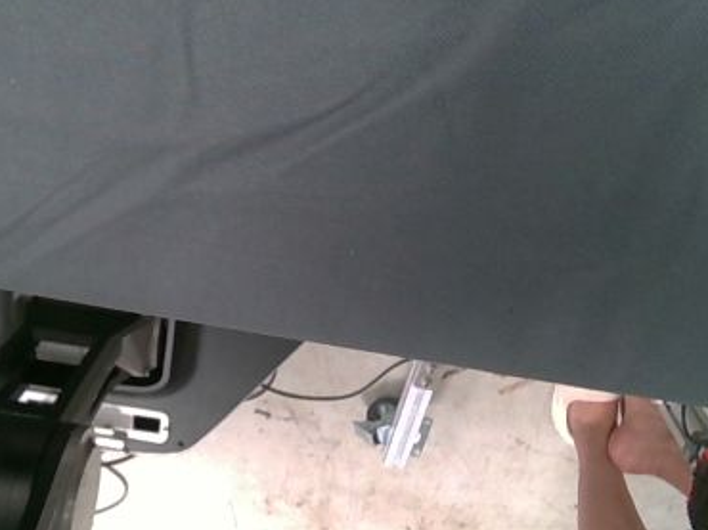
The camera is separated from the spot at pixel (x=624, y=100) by 23 centimetres.
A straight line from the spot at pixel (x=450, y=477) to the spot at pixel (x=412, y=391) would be 40 centimetres long.
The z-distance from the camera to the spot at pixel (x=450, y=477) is 141 centimetres.
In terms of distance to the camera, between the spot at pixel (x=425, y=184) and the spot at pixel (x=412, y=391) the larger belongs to the spot at pixel (x=412, y=391).
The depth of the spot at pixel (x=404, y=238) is 25 centimetres.
